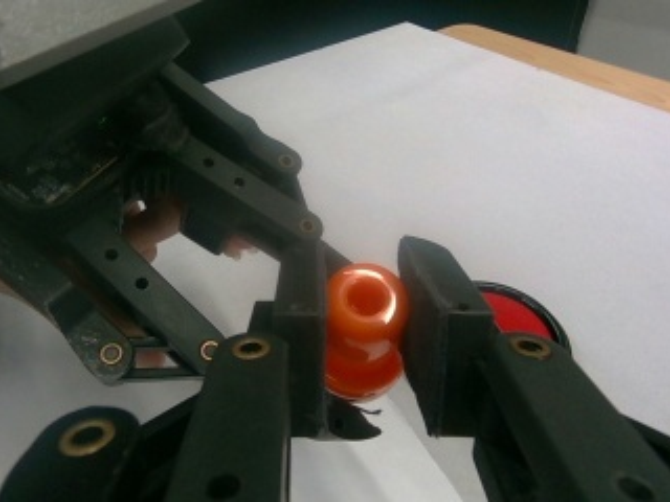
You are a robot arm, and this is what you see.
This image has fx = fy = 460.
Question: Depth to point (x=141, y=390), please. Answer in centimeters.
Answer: 20.8 centimeters.

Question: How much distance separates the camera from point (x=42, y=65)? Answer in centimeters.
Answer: 6.5 centimeters.

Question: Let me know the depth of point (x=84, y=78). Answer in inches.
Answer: 3.3 inches.

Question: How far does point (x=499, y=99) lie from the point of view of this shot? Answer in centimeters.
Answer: 39.2 centimeters.

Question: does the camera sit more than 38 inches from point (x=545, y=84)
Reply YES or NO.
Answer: NO.

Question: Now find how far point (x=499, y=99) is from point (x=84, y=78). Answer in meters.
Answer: 0.373 meters.

